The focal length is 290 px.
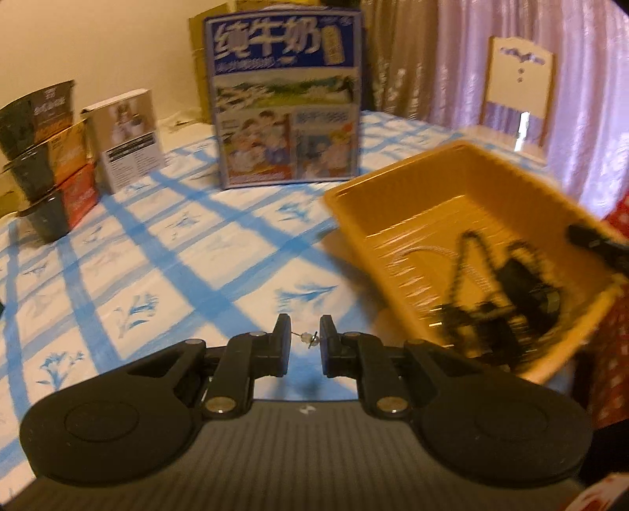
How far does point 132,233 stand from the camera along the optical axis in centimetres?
36.7

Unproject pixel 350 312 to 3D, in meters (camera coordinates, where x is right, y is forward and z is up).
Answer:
(0.039, 0.251, -0.055)

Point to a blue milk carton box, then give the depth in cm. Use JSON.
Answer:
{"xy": [285, 102], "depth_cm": 38.8}

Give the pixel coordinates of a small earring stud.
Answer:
(309, 338)

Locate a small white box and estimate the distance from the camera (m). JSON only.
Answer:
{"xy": [128, 138], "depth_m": 0.470}

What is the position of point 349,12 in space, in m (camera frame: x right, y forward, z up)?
(0.060, 0.309, 0.331)

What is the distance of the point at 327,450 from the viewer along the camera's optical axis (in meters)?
0.046

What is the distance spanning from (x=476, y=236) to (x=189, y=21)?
1022mm

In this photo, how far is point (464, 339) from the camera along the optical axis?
0.652 ft

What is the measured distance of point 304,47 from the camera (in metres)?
0.339

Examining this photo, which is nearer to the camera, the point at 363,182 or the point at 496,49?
the point at 363,182

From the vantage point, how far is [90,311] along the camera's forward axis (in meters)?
0.249

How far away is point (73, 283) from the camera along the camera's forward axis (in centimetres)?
28.3

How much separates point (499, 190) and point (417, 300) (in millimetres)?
169

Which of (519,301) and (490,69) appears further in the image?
(490,69)

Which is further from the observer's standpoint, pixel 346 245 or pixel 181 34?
pixel 181 34

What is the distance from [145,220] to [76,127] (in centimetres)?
24.5

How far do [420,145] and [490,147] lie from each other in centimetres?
24.0

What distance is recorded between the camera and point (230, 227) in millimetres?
364

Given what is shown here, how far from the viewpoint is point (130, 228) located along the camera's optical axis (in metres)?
0.379
